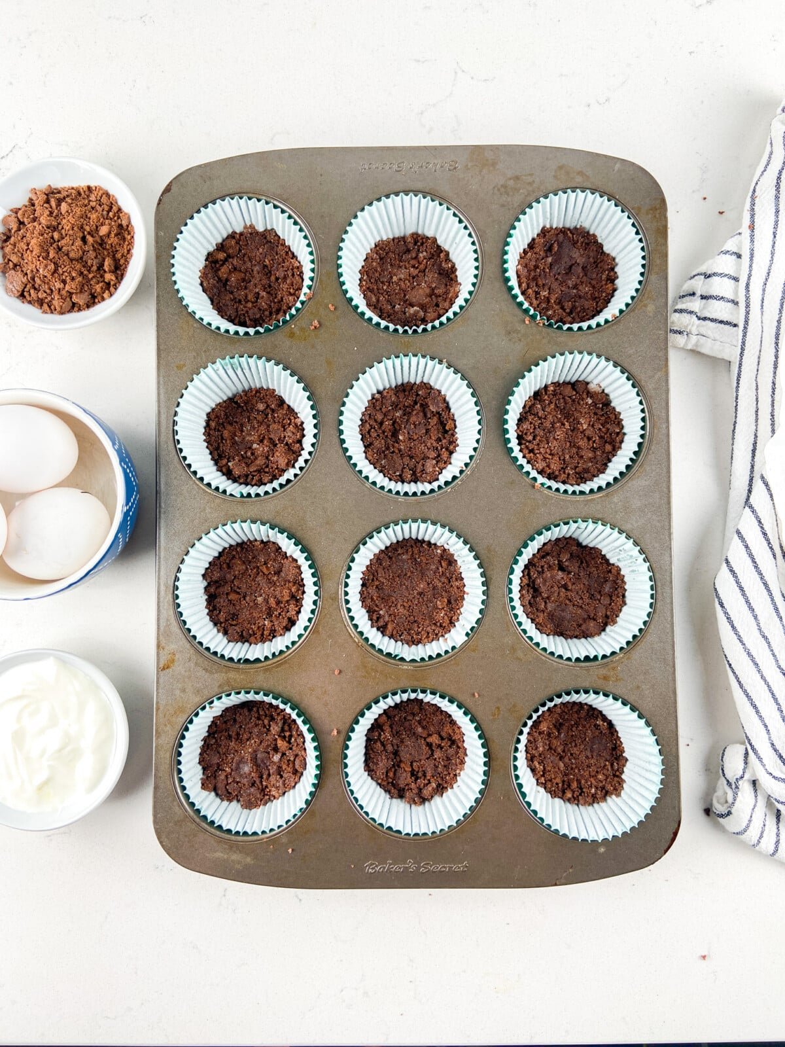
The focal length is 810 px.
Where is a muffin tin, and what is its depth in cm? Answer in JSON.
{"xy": [456, 507], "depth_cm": 40.5}
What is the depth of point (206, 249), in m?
0.41
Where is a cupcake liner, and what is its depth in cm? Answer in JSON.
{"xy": [613, 805], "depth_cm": 40.4}
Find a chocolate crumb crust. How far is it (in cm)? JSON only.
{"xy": [252, 754], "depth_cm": 41.0}
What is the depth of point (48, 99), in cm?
44.7
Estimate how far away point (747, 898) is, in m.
0.44
